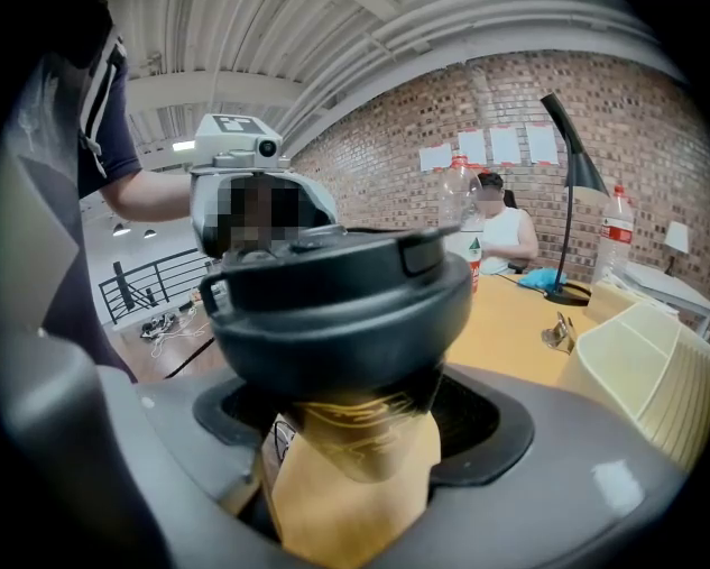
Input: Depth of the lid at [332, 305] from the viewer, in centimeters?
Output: Depth: 5 centimeters.
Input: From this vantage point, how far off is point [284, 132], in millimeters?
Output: 2129 millimeters, roughly.
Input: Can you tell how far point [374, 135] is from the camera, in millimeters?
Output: Looks like 1522 millimeters.
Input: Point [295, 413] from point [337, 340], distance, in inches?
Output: My estimate is 2 inches.
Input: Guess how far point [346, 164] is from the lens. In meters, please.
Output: Around 1.96 meters.
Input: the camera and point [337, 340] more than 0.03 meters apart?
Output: Yes.
